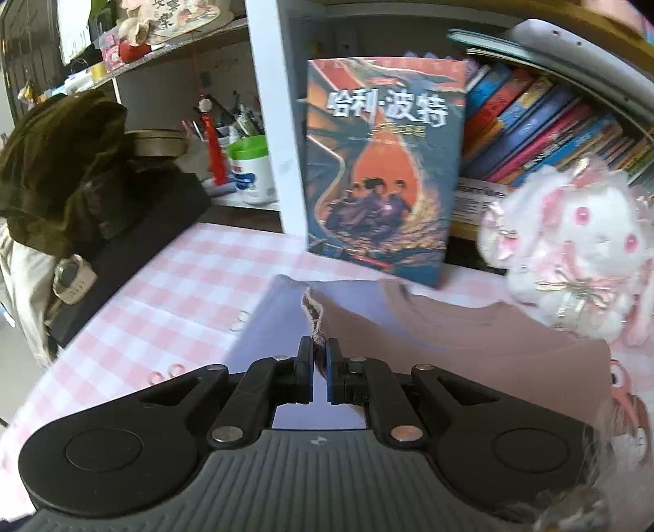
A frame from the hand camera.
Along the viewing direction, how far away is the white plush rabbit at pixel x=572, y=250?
8.3 in.
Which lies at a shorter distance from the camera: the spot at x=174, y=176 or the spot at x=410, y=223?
The spot at x=410, y=223 is nearer.
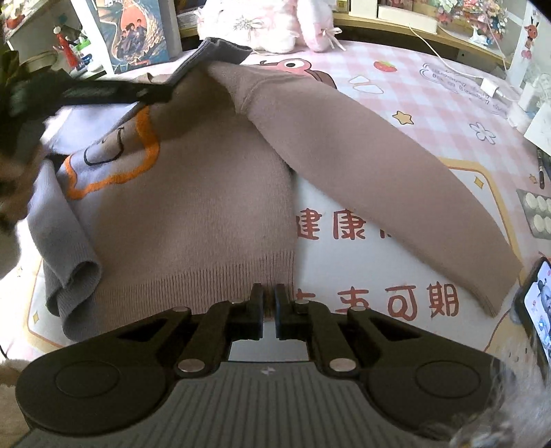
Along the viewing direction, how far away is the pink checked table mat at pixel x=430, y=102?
9.9 in.
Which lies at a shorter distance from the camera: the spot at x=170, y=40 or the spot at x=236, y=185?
The spot at x=236, y=185 is nearer.
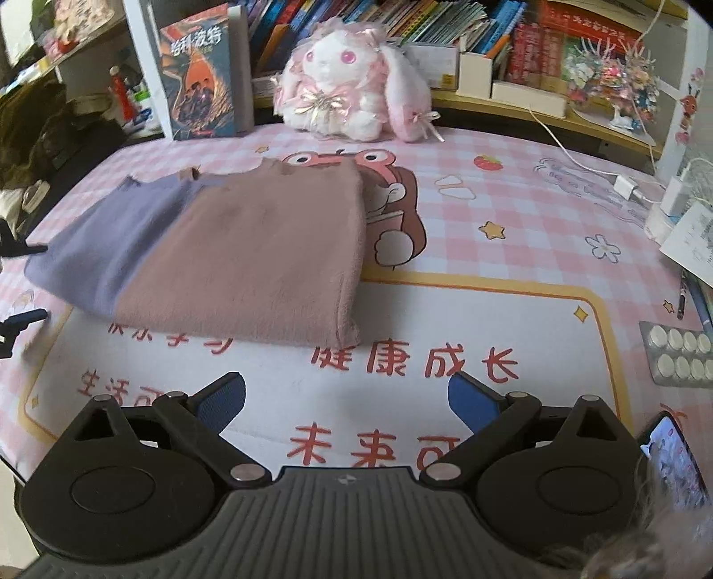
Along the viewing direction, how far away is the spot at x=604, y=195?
12.2 in.
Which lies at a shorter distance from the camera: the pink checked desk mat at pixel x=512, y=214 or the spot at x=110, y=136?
The pink checked desk mat at pixel x=512, y=214 is nearer.
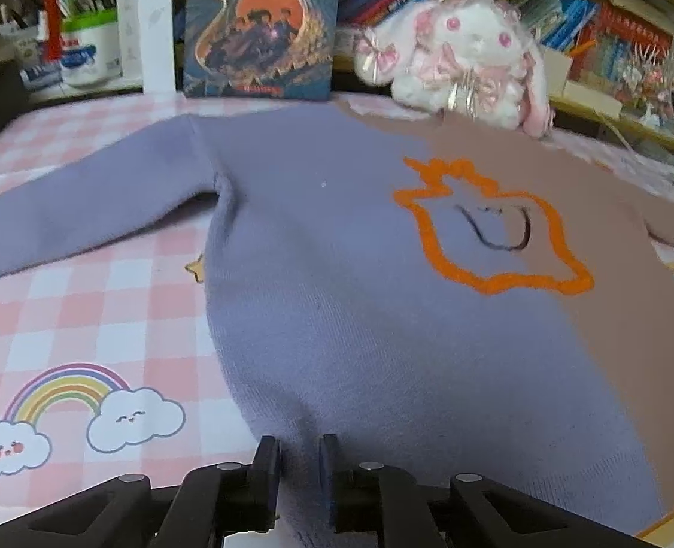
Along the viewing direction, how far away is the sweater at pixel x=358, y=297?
9.2 in.
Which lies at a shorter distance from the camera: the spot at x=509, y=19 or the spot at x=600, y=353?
The spot at x=600, y=353 is nearer.
